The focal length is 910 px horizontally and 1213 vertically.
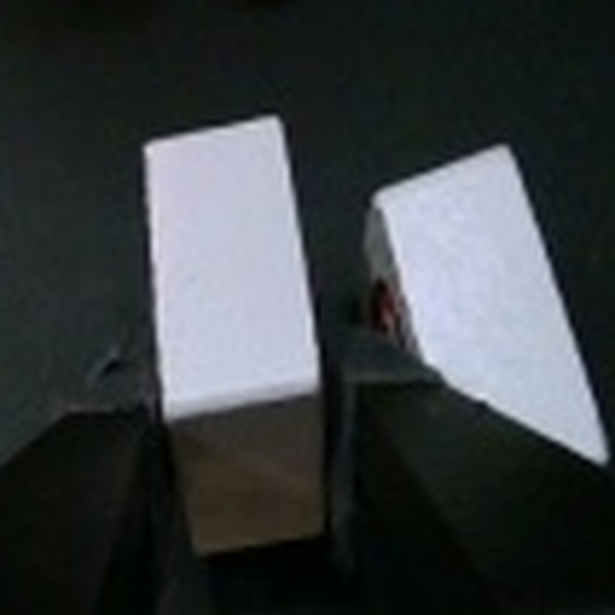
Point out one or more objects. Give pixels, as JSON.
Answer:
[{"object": "white sushi", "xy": [234, 333]}]

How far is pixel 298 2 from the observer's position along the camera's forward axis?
18.9 cm

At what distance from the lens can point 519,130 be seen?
182 mm

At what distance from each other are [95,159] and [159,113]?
0.015 m

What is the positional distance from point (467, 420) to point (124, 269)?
3.48 inches

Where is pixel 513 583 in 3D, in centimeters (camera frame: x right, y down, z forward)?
(1.7, 1.7, 8.0)

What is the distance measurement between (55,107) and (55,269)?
0.027m

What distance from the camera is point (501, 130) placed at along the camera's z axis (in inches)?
7.18

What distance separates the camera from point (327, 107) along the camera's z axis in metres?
0.184

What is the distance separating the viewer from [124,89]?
185 millimetres

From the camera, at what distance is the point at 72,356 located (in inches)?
6.77

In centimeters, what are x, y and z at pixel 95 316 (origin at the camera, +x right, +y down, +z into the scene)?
(-4.1, 0.1, 17.4)

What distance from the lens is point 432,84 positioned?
0.185 meters

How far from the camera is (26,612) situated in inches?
2.95
